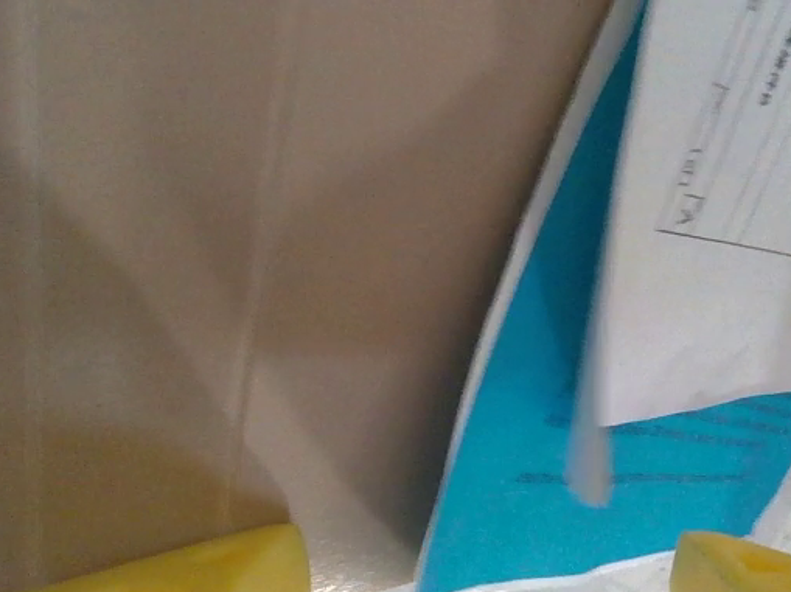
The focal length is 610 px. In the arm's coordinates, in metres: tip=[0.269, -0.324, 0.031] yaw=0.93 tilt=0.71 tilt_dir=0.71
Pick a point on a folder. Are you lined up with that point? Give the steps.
Folder: at (226, 233)
Going straight down, the gripper lands at: (423, 488)
Gap right in the image ≈ -0.021 m
Gap up in the image ≈ 0.054 m
Image right, in the arm's axes = (cos(yaw), sin(yaw)) = (cos(0.93), sin(0.93)) = (0.598, 0.802)
Image up, in the arm's axes = (-sin(yaw), cos(yaw)) = (-0.802, 0.598)
Move = gap right × image right + gap up × image up = -0.021 × (0.598, 0.802) + 0.054 × (-0.802, 0.598) = (-0.056, 0.015) m
Target = tip + move = (0.269, -0.324) + (-0.056, 0.015) = (0.213, -0.309) m
Length of the move = √((-0.056)² + 0.015²) = 0.058 m
Lined up (within 0.02 m)? 0.058 ≥ 0.02, so no
